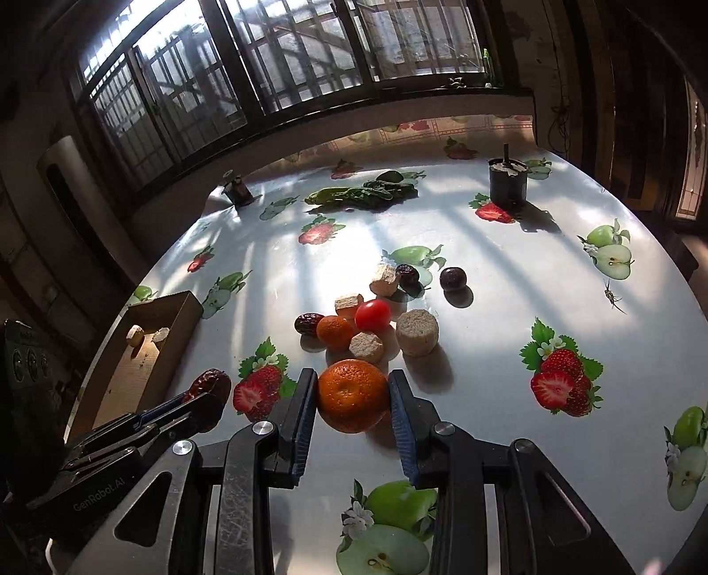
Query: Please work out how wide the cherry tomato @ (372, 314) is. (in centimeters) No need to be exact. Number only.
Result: 3
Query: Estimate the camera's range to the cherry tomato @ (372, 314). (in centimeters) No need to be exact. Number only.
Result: 23
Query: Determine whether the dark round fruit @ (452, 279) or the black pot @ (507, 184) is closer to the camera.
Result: dark round fruit
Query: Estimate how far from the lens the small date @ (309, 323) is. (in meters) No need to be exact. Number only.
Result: 0.25
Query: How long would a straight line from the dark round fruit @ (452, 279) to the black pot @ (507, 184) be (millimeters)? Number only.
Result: 191
